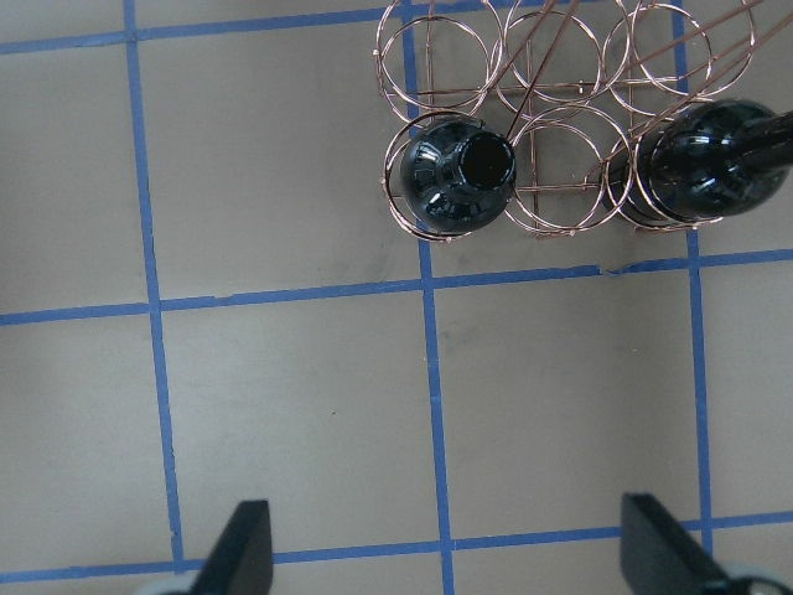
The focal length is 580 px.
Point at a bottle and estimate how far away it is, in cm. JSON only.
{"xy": [459, 164], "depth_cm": 25.8}
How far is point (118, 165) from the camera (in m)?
0.511
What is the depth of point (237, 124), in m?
0.508
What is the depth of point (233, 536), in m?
0.125
